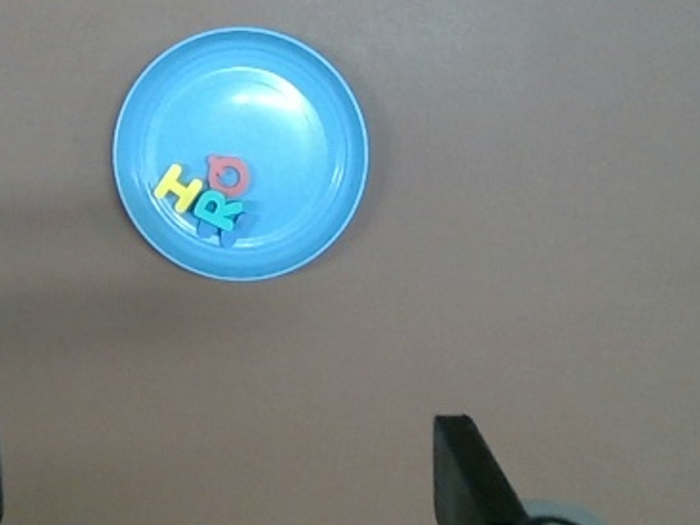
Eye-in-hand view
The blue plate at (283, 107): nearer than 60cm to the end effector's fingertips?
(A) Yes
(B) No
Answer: A
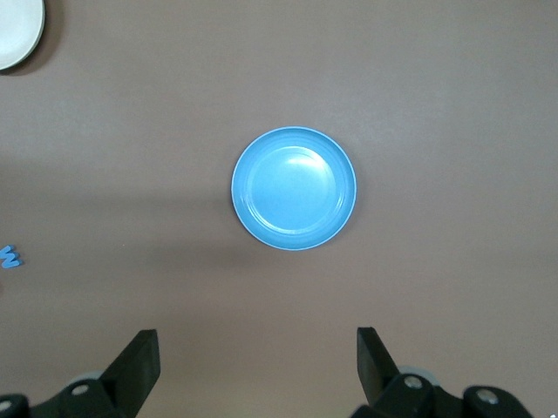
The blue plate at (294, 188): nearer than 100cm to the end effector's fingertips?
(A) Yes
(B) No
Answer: A
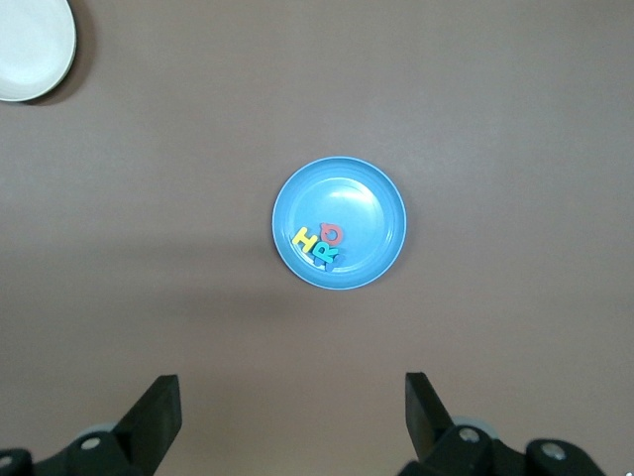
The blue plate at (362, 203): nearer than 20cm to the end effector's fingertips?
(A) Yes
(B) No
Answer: B
